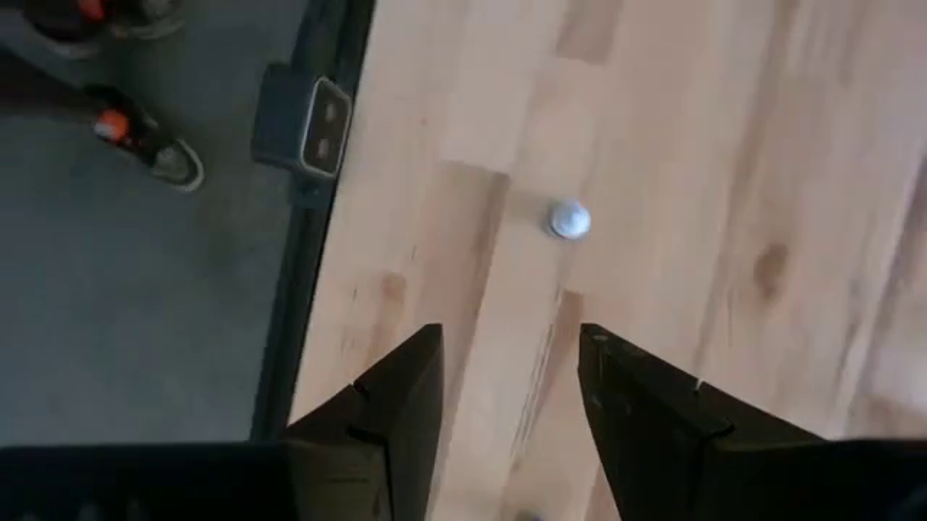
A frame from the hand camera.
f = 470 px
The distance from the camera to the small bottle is 22.7cm.
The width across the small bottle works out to 2.0cm.
